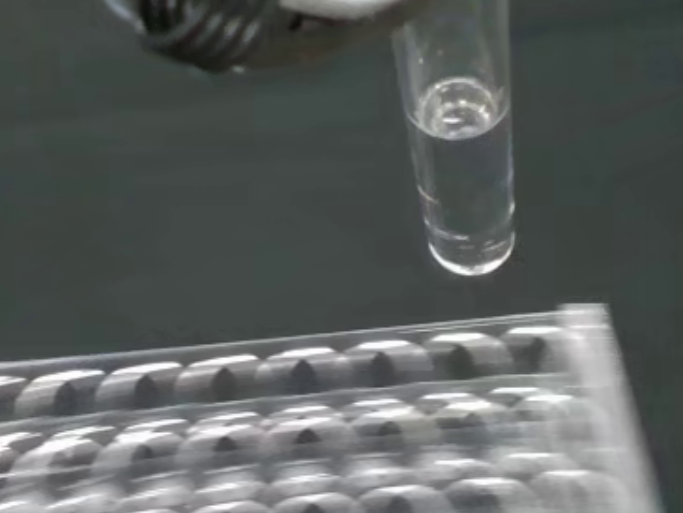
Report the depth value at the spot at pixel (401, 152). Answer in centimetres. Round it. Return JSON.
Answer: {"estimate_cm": 50}
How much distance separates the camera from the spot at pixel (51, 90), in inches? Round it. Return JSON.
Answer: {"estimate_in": 21}
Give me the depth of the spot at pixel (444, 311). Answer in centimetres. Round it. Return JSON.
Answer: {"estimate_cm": 45}
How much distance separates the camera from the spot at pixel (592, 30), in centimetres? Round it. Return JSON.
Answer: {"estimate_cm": 55}
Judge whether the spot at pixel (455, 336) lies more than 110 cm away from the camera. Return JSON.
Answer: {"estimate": false}
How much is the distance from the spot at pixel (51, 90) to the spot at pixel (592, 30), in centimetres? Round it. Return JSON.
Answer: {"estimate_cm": 25}
